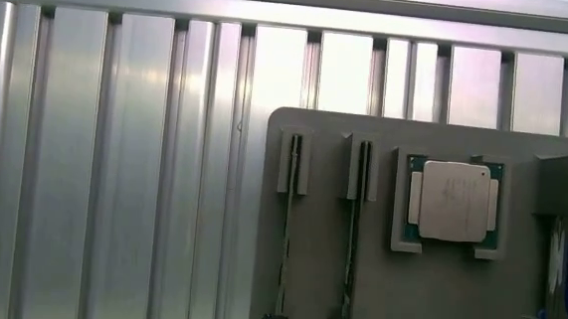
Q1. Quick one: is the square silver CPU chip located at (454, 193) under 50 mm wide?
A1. yes

